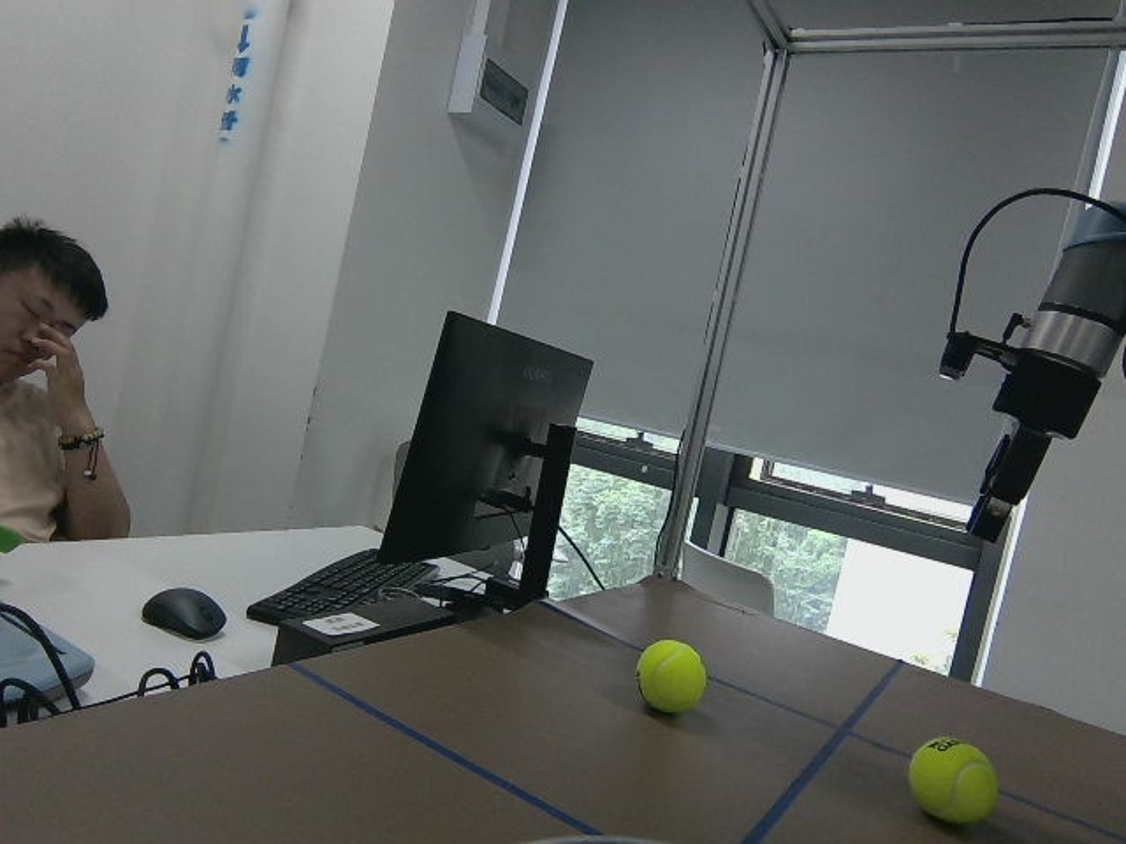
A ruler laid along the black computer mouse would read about 8.8 cm.
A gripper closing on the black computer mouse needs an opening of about 5.5 cm.
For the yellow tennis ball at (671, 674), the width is 6.6 cm.
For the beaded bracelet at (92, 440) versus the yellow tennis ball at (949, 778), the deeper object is the beaded bracelet.
